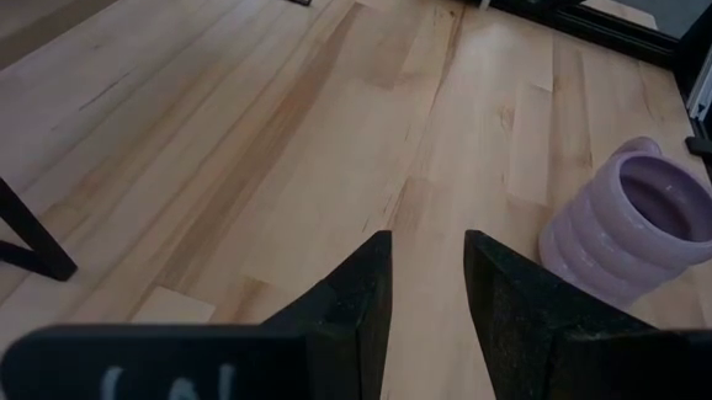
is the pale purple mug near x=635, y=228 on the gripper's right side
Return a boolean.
true
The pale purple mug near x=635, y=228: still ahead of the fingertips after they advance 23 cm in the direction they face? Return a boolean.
false
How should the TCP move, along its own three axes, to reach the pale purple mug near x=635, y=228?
right 13.8 cm / down 5.6 cm / forward 12.7 cm
